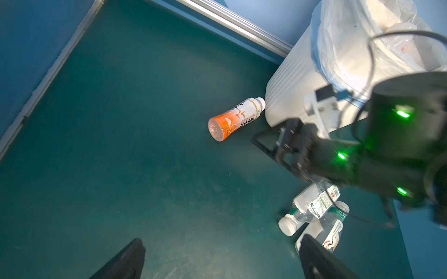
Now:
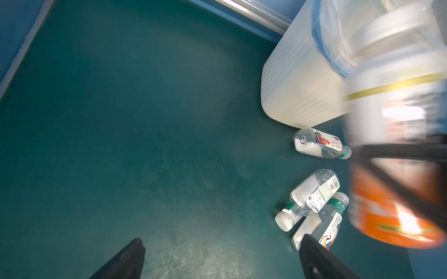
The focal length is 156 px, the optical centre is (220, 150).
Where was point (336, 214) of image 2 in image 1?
[338, 221]
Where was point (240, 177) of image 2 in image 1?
[246, 181]
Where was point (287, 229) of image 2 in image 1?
[290, 234]
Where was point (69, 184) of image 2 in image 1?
[91, 178]
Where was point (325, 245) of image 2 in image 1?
[327, 250]
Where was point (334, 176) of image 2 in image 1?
[334, 185]
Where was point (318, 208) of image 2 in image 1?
[319, 215]
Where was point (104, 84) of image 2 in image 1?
[127, 91]
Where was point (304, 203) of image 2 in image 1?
[307, 210]
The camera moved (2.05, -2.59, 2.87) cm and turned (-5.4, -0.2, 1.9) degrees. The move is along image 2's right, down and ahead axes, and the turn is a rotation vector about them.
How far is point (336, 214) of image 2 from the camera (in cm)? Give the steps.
Match in image 1: (338, 221)
Lens distortion: small, but non-square pixels can throw off triangulation
Depth: about 38.8 cm
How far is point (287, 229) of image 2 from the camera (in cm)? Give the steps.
Match in image 1: (290, 234)
Lens distortion: small, but non-square pixels can throw off triangulation
Depth: about 36.6 cm
